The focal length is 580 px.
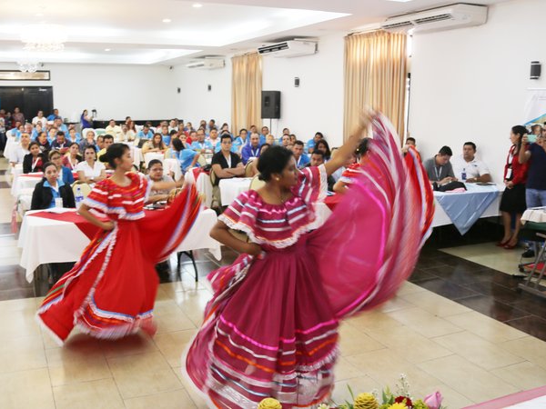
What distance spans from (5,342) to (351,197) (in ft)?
9.53

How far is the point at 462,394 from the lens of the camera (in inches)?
147

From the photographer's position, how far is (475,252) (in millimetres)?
7356

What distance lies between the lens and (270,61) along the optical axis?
14.4m

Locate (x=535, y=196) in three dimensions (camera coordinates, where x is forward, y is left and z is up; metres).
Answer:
(7.36, -3.16, 0.09)

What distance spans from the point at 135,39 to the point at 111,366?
426 inches

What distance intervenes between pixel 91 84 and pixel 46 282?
57.4 ft

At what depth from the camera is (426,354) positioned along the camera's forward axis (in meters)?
4.30

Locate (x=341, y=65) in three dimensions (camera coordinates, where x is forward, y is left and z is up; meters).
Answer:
(11.70, -1.35, 2.75)

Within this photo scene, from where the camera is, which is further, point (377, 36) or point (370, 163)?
point (377, 36)

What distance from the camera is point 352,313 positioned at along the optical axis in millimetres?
2986

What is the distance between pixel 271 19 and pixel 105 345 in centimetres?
903

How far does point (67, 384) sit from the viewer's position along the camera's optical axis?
11.9 feet

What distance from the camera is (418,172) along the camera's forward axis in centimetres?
288

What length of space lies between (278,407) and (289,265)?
4.34 feet

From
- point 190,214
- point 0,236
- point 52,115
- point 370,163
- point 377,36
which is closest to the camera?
point 370,163

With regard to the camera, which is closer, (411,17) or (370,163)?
(370,163)

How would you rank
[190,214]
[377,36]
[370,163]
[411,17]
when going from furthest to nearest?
[377,36], [411,17], [190,214], [370,163]

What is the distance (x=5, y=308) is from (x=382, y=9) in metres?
6.72

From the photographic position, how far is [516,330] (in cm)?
484

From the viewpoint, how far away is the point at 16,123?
18150mm

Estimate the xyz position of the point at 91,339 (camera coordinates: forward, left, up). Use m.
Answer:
(4.31, 1.38, -1.03)

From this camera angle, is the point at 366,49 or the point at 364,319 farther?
the point at 366,49
